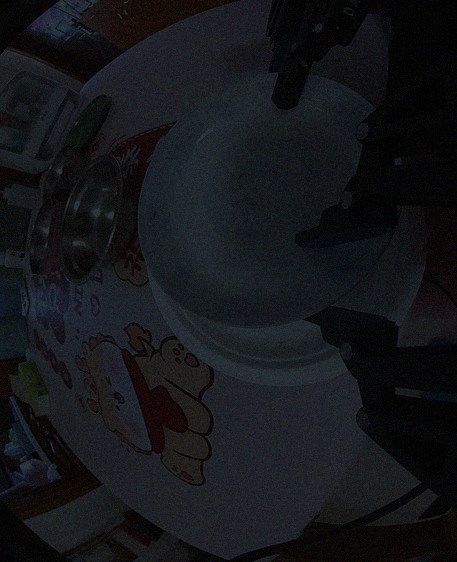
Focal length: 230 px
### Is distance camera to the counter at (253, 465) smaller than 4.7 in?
no

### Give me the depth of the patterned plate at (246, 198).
That's 6 in.

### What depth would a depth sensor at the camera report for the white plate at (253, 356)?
Roughly 6 in from the viewpoint.

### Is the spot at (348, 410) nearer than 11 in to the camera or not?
yes

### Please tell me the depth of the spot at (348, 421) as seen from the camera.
Roughly 6 in from the viewpoint.

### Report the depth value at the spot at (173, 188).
Maybe 7 in.

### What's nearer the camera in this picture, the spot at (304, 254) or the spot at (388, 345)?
The spot at (388, 345) is in front.

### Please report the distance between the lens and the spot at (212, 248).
Estimated at 6 in.

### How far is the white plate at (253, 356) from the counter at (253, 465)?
~5 in

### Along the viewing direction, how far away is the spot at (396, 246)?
Depth: 5 in.

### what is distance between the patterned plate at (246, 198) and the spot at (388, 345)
My estimate is 5 in.

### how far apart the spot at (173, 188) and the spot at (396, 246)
Close to 7 in.

